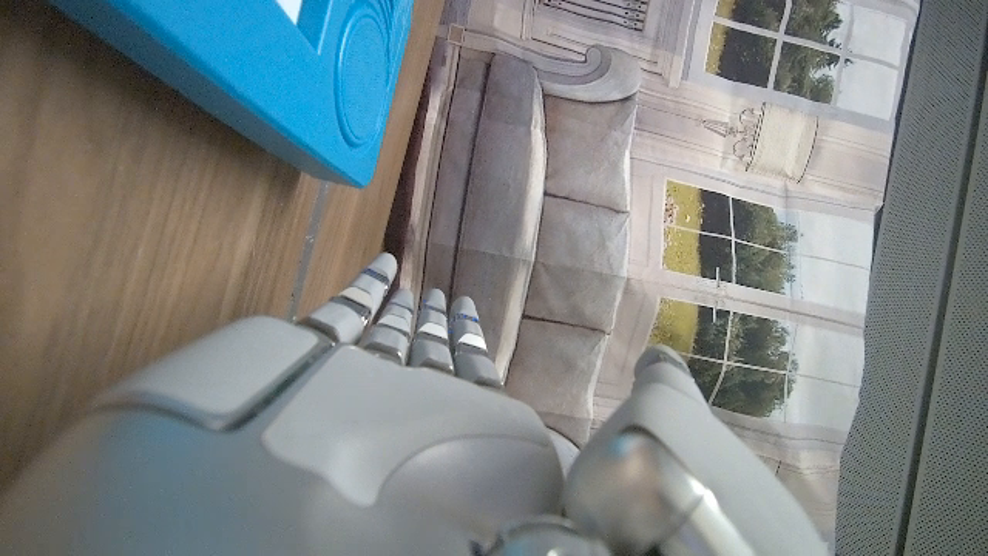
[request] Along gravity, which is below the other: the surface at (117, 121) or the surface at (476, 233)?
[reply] The surface at (117, 121).
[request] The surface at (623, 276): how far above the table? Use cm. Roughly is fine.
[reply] About 39 centimetres.
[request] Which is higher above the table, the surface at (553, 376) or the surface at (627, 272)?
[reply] The surface at (627, 272).
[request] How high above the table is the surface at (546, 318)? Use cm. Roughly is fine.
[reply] About 29 centimetres.
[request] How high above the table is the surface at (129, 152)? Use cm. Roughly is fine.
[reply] About 0 centimetres.
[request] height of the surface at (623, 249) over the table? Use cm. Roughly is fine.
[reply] About 38 centimetres.
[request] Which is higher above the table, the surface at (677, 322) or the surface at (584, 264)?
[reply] The surface at (677, 322).
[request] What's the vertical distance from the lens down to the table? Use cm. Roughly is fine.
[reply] About 13 centimetres.
